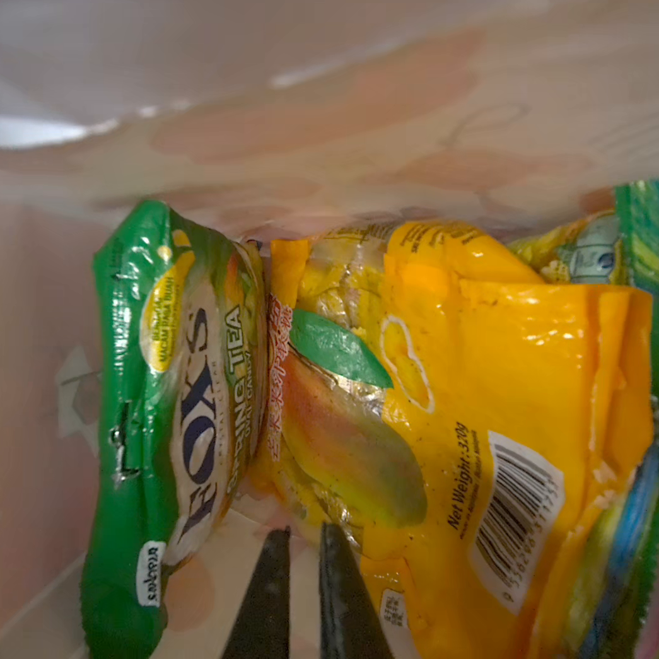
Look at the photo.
[request] Is the statement 'the green packet at <165, 393> is to the right of the gripper, as the camera sees it' true or false?
[reply] false
[request] Should a hand pushing the green packet at <165, 393> toward the gripper rest on its left side, camera's view?
[reply] yes
[request] If each half of the frame held a separate inventory, which half's inventory, right or left, would contain the yellow snack packet at <506, 374>?
[reply] right
[request] If I slice the image with a vertical cut through the gripper, which piece, right or left, would contain the yellow snack packet at <506, 374>?
[reply] right
